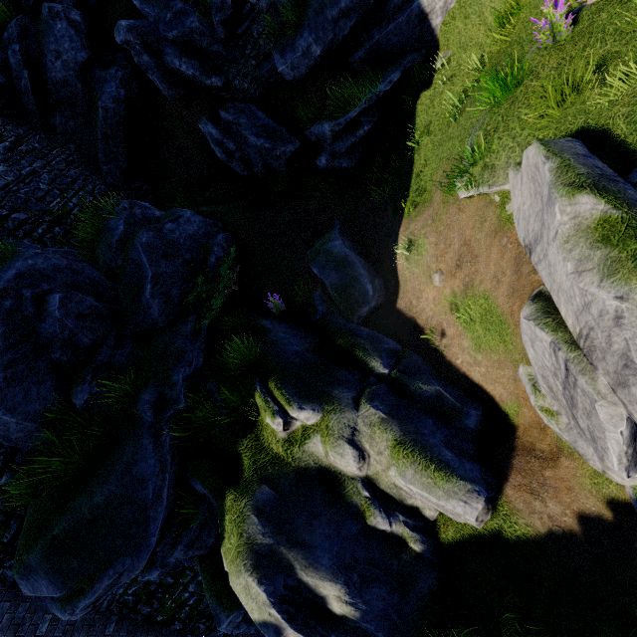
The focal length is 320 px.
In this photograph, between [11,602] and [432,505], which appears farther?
[11,602]

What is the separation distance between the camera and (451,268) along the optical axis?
6.38 m

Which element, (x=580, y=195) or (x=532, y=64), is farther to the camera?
(x=532, y=64)

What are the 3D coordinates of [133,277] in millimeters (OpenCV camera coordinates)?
(-4769, -1067, 8227)

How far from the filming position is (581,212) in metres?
3.00

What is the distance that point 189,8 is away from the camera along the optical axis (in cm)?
1077

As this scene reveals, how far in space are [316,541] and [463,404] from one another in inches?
135

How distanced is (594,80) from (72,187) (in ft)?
53.4

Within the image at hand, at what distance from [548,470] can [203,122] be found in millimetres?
14484

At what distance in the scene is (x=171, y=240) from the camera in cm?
910

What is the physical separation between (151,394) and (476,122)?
330 inches

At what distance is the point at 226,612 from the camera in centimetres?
570

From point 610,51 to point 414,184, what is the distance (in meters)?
4.05

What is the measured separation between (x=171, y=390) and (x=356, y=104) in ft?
27.3

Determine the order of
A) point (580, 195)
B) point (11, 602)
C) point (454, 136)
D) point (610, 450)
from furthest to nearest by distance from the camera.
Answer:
1. point (11, 602)
2. point (454, 136)
3. point (610, 450)
4. point (580, 195)

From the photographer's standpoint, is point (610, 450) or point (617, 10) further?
point (617, 10)

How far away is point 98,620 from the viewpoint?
26.4ft

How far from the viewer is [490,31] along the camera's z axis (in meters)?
6.53

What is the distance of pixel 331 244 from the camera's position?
8.65 metres

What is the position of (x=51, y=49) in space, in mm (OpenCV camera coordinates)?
(-10705, -10784, 12758)

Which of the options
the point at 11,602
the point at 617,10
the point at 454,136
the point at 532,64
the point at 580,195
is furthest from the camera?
the point at 11,602

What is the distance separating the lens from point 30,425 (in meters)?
6.91

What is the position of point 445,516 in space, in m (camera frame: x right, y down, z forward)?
(2.11, 3.28, 5.29)
